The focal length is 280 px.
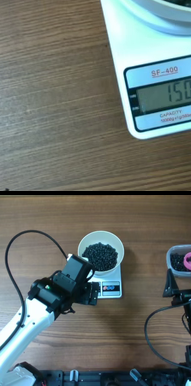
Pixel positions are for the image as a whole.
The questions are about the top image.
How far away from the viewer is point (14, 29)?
268mm

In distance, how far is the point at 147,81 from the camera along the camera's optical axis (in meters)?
0.23

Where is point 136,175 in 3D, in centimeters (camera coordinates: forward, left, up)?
(24.6, -3.7, -7.2)

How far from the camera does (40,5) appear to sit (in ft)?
0.87

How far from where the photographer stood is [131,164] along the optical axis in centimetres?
24.7

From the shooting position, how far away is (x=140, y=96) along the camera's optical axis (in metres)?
0.23

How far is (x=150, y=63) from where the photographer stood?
0.751 ft

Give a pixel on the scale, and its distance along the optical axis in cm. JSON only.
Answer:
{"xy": [169, 119], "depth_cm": 22.9}

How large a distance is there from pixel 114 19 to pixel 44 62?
0.242 feet

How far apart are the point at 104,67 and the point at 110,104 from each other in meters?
0.03

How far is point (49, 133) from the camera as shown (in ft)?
0.85

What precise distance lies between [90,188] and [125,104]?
0.274 feet

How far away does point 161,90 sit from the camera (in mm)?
229

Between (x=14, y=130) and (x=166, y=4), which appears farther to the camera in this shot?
(x=14, y=130)

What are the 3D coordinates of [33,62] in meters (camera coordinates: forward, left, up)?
(0.264, 0.053, 0.029)

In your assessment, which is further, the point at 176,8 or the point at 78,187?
the point at 78,187

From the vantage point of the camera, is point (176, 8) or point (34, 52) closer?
point (176, 8)
